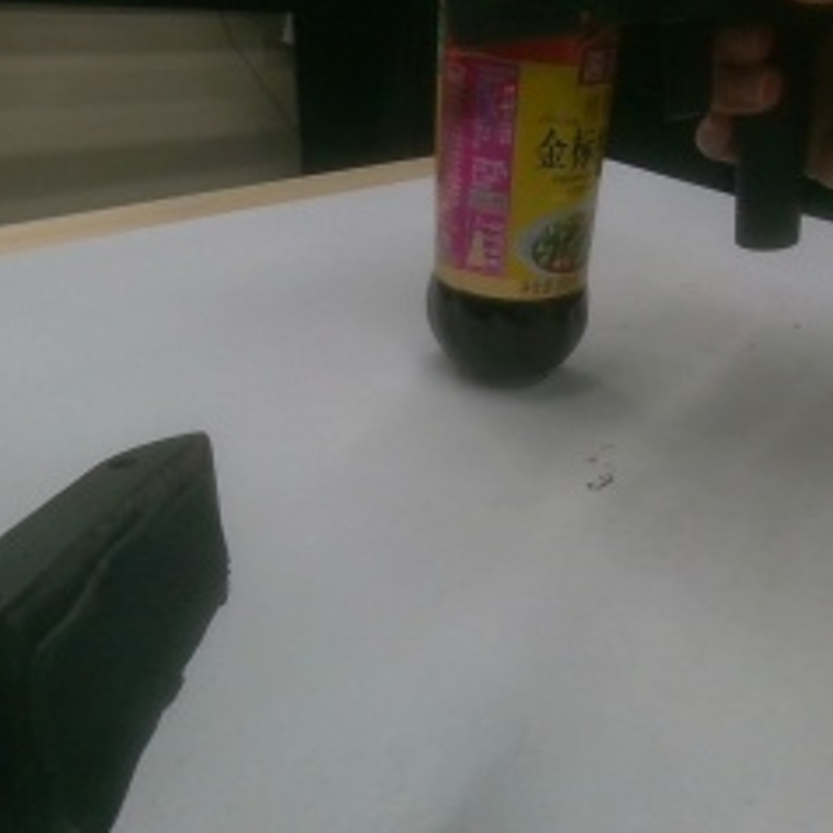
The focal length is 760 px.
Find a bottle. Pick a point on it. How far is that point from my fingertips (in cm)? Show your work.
Where the fingertips would meet: at (562, 463), depth ≈ 11.4 cm
Bottle: at (526, 89), depth ≈ 24.2 cm
Forward = object depth − fingertip depth = 24.2 − 11.4 = 12.8 cm
Right of the fingertips ≈ 0.0 cm
Down from the fingertips ≈ -11.1 cm
Straight-line distance = √(forward² + right² + down²) = √(12.8² + 0.0² + (-11.1)²) = 16.9 cm
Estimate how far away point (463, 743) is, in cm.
17.3
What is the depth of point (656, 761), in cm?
17.4
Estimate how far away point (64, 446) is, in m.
0.25
